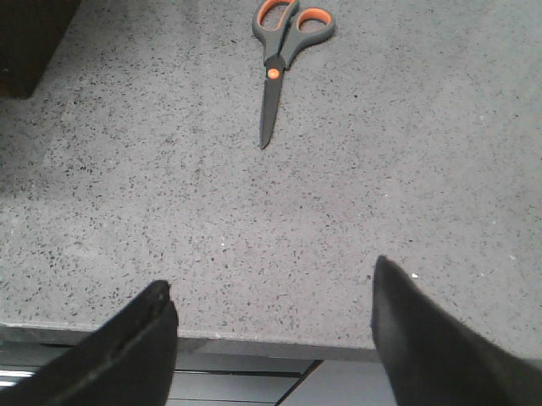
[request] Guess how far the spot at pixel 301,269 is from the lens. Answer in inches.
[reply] 10.9 in
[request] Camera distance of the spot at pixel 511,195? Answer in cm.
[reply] 32.9 cm
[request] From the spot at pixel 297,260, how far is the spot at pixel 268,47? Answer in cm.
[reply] 20.9 cm
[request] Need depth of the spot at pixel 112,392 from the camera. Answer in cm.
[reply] 7.4 cm
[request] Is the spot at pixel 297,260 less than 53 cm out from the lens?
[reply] yes
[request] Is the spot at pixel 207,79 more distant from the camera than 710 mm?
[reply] no
